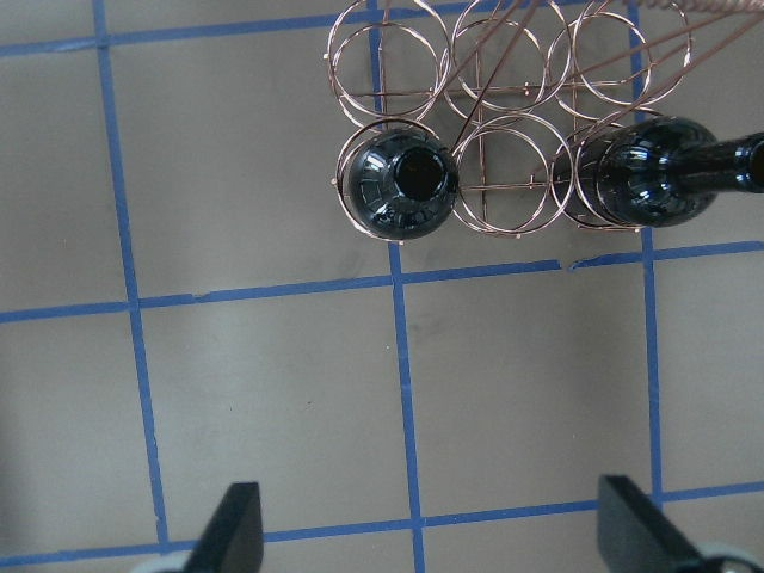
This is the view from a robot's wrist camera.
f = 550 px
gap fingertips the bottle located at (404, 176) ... 0.146 meters
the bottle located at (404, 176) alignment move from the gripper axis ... left: 0.003 meters / up: 0.101 meters
